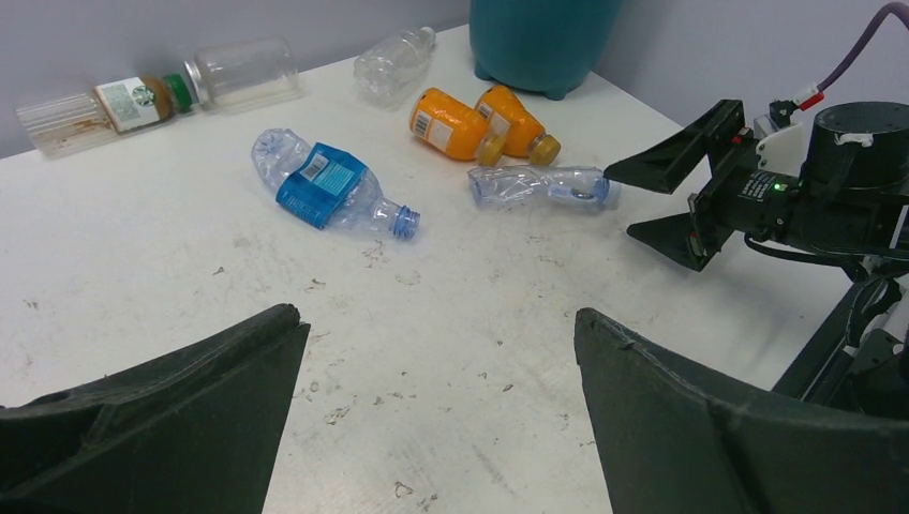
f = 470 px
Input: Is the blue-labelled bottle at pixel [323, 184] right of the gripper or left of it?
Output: left
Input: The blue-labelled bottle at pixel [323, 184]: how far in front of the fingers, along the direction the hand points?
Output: 0.303m
